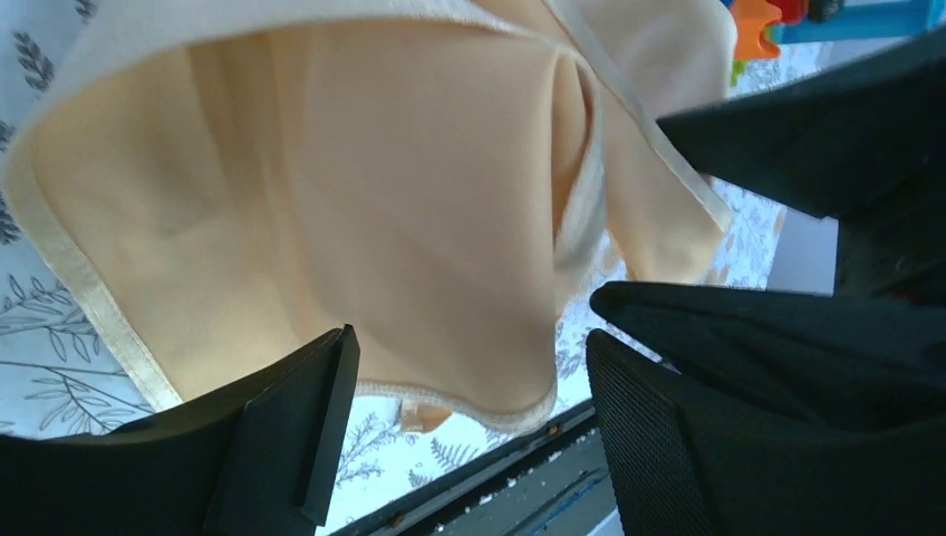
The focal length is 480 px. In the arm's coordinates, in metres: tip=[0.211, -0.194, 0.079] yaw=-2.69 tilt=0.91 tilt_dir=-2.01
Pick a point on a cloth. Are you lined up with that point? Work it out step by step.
Cloth: pixel (202, 229)
Where the gripper would land if lowered vertically: (350, 278)
Offset right in the image ≈ -0.050 m
Offset up in the image ≈ 0.030 m
Image right, in the arm's axes = (cos(yaw), sin(yaw)) = (cos(-2.69), sin(-2.69)) = (-0.900, -0.436)
Image up, in the arm's axes = (-sin(yaw), cos(yaw)) = (0.436, -0.900)
Move = offset right · image right + offset up · image up = -0.050 · (-0.900, -0.436) + 0.030 · (0.436, -0.900) = (0.058, -0.005) m
Target = tip + move = (0.211, -0.194) + (0.058, -0.005) = (0.269, -0.199) m
Distance to move = √(0.058² + (-0.005)²) = 0.058 m
Lined up (within 0.02 m)? 0.058 ≥ 0.02, so no
